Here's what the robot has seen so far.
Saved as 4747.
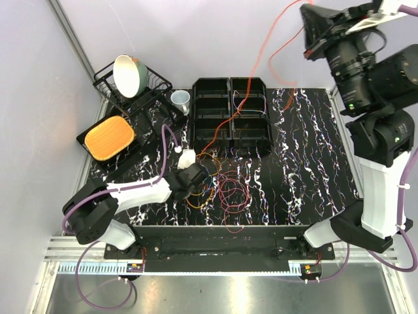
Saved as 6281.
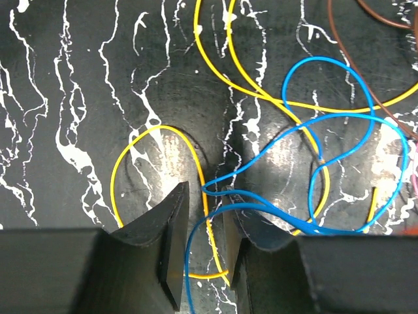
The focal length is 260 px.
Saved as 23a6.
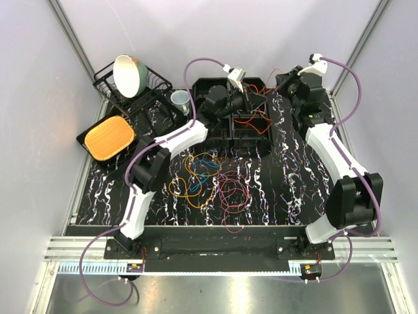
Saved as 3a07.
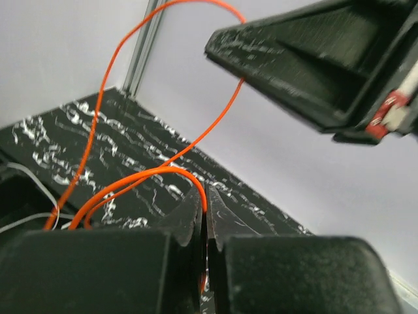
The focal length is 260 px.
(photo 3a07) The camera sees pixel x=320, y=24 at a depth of 5.0 inches.
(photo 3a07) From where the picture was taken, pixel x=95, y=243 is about 1.3 inches away.
